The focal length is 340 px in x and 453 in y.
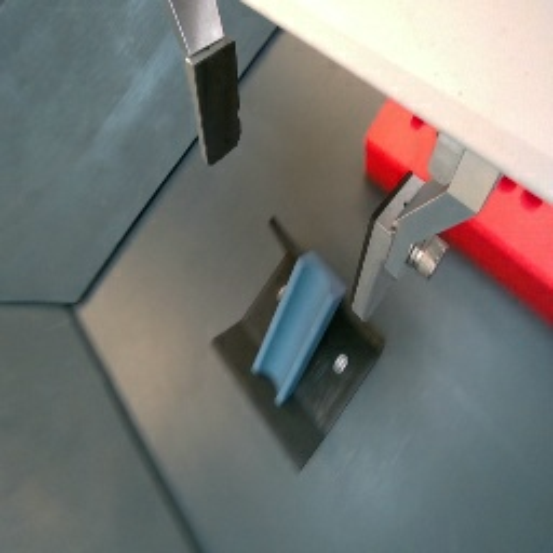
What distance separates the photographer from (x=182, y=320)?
377mm

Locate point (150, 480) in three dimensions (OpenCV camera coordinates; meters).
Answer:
(-0.122, 0.156, 0.340)

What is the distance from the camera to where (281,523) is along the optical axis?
0.310 metres

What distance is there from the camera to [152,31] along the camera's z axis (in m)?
0.376

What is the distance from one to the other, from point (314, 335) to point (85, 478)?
247 mm

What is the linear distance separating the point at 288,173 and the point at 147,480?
28.3 centimetres

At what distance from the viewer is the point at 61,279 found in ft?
1.327

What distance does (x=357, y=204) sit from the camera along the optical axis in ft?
1.144

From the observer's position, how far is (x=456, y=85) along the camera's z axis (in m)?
0.070

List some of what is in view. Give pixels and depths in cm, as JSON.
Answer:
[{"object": "dark fixture", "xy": [327, 394], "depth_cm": 31.4}, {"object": "board", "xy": [510, 247], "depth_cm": 25.7}]

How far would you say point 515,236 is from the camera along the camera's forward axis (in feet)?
0.846

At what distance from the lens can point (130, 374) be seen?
15.02 inches

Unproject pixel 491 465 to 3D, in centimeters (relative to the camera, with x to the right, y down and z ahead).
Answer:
(18.3, 11.7, 27.6)

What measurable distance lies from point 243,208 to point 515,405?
0.293m

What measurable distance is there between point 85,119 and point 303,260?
0.286m

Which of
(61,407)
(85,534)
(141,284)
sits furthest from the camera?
(141,284)

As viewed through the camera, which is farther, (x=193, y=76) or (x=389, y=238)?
(x=193, y=76)

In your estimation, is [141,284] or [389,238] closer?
[389,238]
